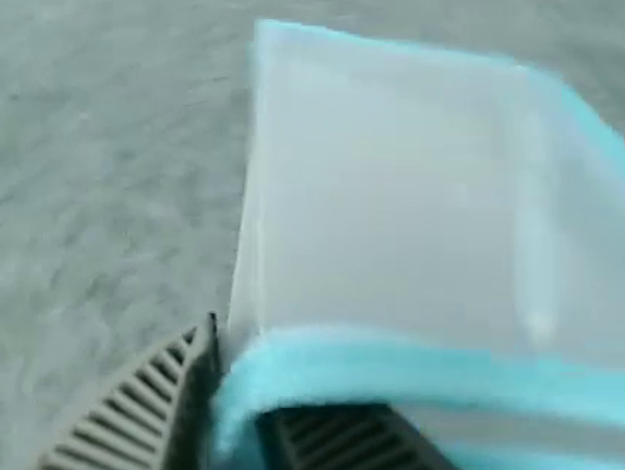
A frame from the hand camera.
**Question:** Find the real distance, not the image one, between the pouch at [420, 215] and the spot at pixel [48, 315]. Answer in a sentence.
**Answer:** The distance is about 12.0cm.

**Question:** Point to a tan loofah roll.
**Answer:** There isn't a tan loofah roll in this view.

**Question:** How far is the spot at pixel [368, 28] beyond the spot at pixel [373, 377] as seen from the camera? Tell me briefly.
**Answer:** Roughly 16.6cm.

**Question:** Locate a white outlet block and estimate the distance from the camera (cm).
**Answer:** I can't find the white outlet block in this picture.

